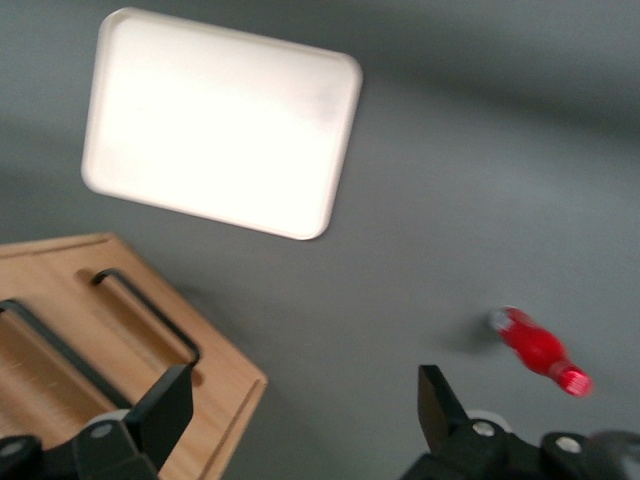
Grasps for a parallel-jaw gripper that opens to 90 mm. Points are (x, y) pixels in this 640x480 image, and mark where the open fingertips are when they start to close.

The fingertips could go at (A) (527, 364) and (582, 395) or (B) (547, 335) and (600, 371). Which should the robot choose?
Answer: A

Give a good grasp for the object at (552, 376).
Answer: [[543, 384], [576, 353]]

